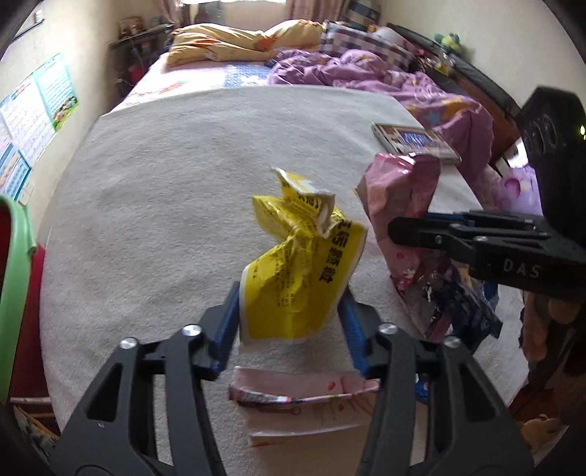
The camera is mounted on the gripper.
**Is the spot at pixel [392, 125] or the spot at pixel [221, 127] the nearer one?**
The spot at pixel [221, 127]

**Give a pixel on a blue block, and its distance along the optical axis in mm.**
Not visible

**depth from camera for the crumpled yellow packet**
87 millimeters

